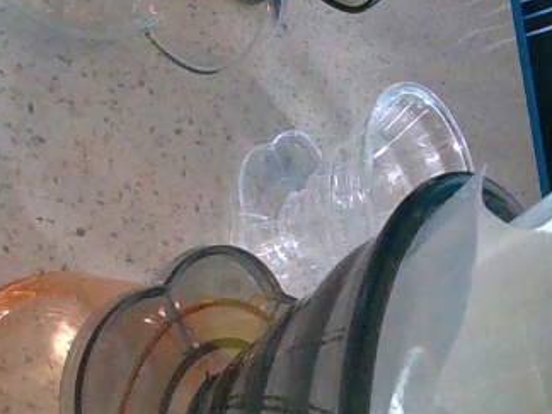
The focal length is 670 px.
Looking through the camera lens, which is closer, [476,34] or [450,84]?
[450,84]

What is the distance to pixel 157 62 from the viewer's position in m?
0.295

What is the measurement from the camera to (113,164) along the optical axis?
0.266m

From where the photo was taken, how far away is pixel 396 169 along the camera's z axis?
32.3 cm

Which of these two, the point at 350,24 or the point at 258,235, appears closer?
the point at 258,235

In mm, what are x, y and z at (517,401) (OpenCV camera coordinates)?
(57, 46, 155)

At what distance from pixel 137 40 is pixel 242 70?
2.58 inches

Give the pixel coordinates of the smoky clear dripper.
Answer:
[302,360]

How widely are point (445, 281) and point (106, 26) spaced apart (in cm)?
20.1

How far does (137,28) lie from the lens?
270 millimetres

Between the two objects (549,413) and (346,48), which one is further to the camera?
(346,48)

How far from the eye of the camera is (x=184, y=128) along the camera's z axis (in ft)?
0.987

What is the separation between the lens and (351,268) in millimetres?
96

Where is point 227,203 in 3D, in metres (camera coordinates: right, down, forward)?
(-0.023, -0.001, 0.314)

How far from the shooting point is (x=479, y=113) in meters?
0.577

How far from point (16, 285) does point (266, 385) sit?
14.7 centimetres

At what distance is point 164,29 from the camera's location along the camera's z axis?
302mm

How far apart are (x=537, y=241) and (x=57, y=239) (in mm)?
169
